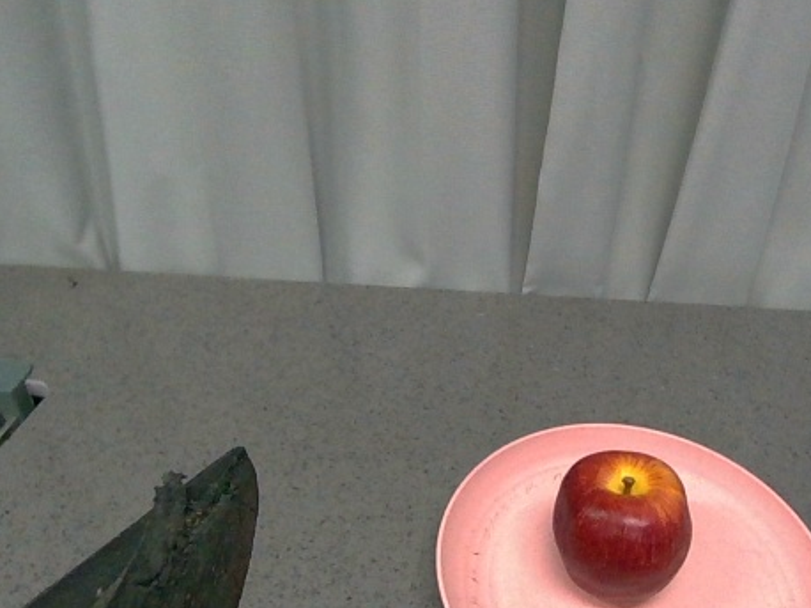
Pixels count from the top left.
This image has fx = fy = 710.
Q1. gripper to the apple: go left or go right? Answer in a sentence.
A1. For the apple, it's right.

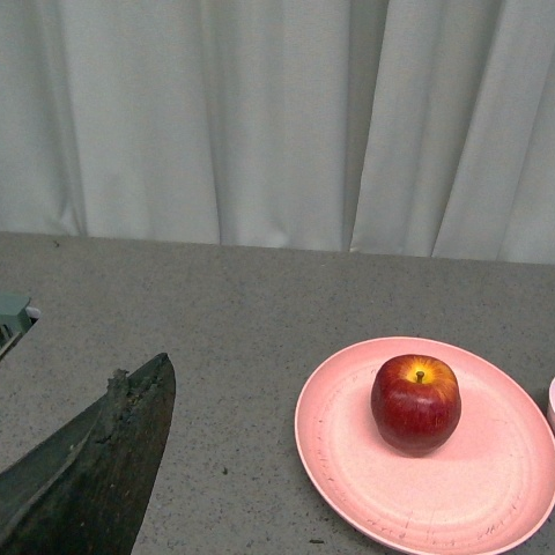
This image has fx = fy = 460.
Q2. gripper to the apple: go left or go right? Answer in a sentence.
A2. For the apple, it's right.

